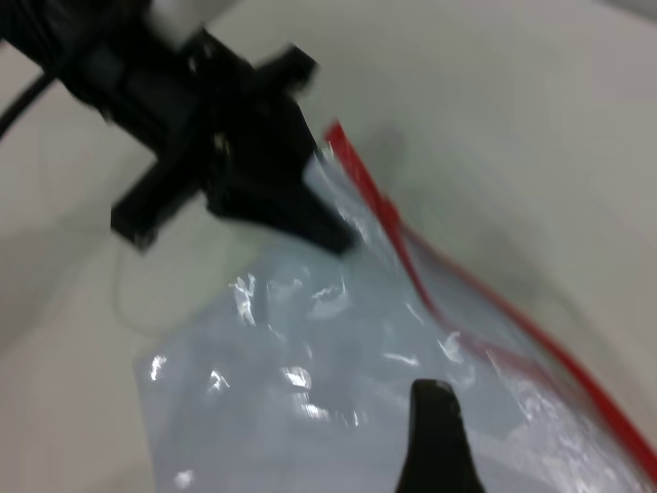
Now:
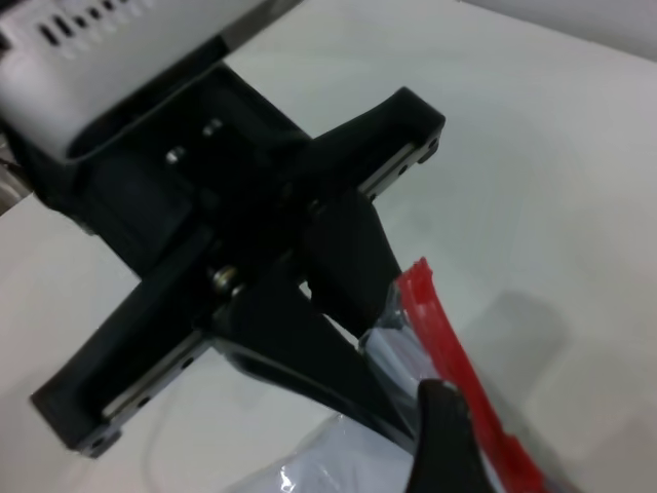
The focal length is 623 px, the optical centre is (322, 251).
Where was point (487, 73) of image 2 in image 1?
out of view
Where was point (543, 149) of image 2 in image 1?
[403, 44]
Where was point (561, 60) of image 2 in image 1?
out of view
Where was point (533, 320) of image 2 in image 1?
[391, 171]
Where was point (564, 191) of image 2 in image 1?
[416, 76]
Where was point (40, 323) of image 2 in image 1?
out of view
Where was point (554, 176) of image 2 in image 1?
[410, 65]
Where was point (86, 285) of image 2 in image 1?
[24, 175]
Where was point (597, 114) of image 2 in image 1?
[444, 15]
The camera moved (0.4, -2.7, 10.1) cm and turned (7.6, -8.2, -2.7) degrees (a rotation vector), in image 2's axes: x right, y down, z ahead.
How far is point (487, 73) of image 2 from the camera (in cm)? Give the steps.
In image 1: out of view, so can't triangulate
Depth ≈ 42.8 cm
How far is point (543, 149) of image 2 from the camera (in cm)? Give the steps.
In image 1: (403, 44)
Lens distortion: small
Without the rotation = (403, 44) rotated by (-7.6, 8.2, 2.7) degrees = (500, 134)
Disparity in x = 500 - 543 = -43 px
Pixels from centre = 500 - 322 = 178 px
Depth = (focal length * move right - pixels from centre * move ahead) / disparity = (623 * 0.4 - 178 * 10.1) / (-43) = (249.2 - 1797.8) / (-43) = -1548.6 / (-43) = 36.0 cm
